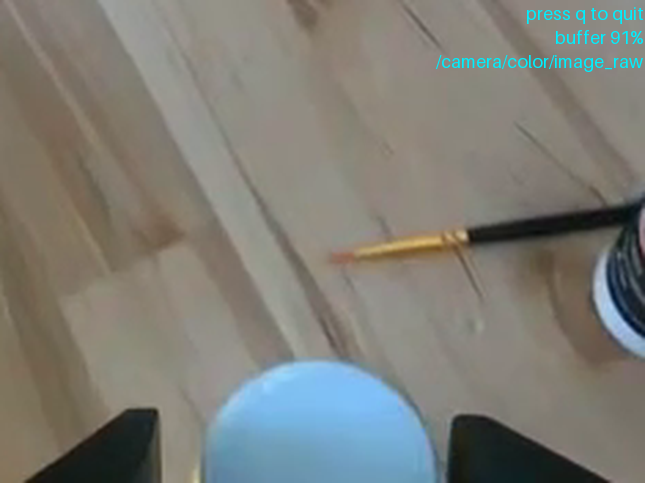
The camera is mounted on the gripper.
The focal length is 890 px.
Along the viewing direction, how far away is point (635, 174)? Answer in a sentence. In camera coordinates, point (635, 174) has a depth of 226 millimeters.
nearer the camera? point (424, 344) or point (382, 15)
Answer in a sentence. Between point (424, 344) and point (382, 15), the one more in the foreground is point (424, 344).
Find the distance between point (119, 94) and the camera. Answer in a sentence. The camera depth at point (119, 94) is 231 millimeters.
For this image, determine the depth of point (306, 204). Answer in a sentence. Point (306, 204) has a depth from the camera of 220 millimeters.
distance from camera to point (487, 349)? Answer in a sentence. Along the camera's viewing axis, point (487, 349) is 207 millimeters out.
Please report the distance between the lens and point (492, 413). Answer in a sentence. The distance between the lens and point (492, 413) is 201 millimeters.
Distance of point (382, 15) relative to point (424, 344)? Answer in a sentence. The distance separating point (424, 344) and point (382, 15) is roughly 91 millimeters.
